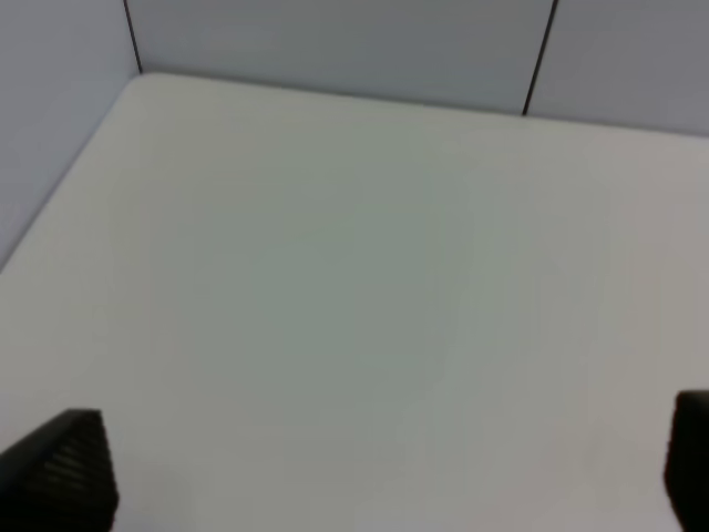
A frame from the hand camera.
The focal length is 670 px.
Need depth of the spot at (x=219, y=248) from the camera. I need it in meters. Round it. roughly 0.52 meters
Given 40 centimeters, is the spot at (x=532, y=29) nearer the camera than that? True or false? false
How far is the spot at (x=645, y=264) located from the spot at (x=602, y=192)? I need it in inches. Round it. roughly 4 inches
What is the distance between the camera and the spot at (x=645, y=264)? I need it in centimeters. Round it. roughly 54 centimeters
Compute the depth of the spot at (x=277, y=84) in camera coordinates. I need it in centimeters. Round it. roughly 69 centimeters
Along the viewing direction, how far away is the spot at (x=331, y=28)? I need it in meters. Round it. roughly 0.64 meters
